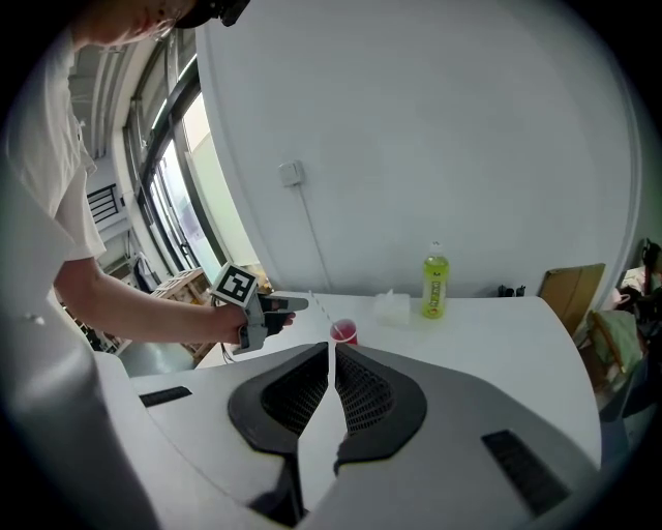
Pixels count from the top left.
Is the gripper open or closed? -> The gripper's jaws are slightly open, with a narrow gap between them.
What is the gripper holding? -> Nothing visible between the jaws
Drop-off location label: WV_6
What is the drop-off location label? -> The drop-off location label is WV_6.
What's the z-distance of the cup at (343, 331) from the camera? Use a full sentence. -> The camera is separated from the cup at (343, 331) by 385mm.
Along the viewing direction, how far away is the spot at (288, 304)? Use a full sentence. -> The camera sees the spot at (288, 304) at a depth of 307mm.
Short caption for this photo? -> Gripper view of a white table
